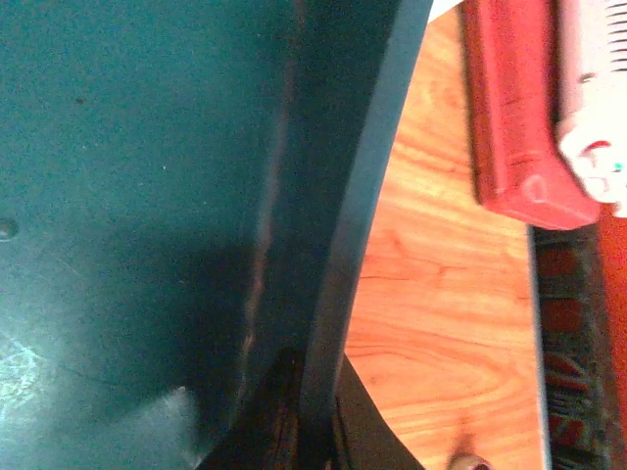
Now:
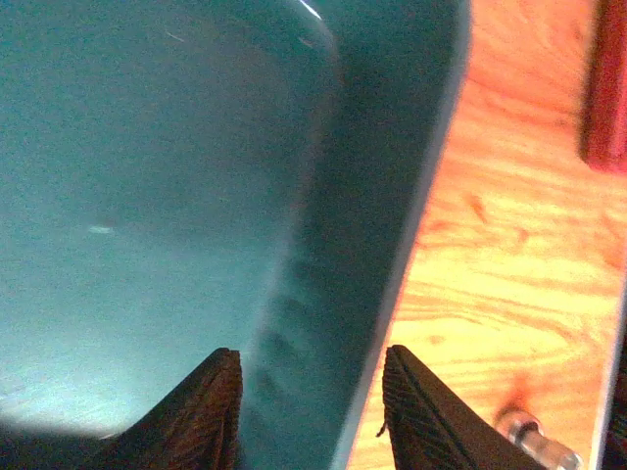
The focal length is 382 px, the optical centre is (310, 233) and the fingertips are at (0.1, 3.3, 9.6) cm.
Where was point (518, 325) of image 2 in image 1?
[451, 361]
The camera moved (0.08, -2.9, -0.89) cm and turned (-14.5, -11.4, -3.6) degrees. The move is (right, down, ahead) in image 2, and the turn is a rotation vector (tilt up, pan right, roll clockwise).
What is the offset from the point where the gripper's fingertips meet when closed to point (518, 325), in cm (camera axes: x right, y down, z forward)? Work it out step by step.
Match in image 1: (451, 361)
Lens distortion: small
Corrected for the turn = (451, 361) rotated by (14.5, 11.4, 3.6) degrees = (529, 278)
Parallax in y = 278 - 325 = -47 px
Pixels from centre = 278 - 233 = 45 px
Depth = (focal length * move down - pixels from centre * move ahead) / parallax = (382 * (-2.9) - 45 * (-0.89)) / (-47) = (-1107.8 - (-40.05)) / (-47) = -1067.75 / (-47) = 22.7 cm
Right of the camera ≈ 12.5 cm
Down from the camera ≈ 5.6 cm
From the fingertips = (right, down, depth) - fingertips = (12.5, 5.6, 22.7) - (0.1, 3.3, 9.6) = (12.4, 2.3, 13.1) cm
If I closed now, would that point be between the fingertips? no
